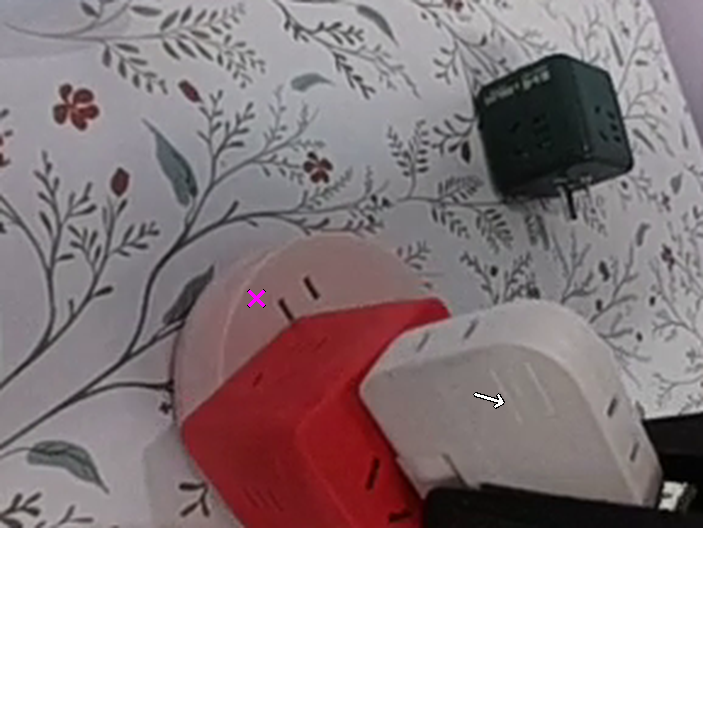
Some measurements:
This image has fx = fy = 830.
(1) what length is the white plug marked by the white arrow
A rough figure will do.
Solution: ~61 millimetres
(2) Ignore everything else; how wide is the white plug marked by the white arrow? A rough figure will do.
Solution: ~41 millimetres
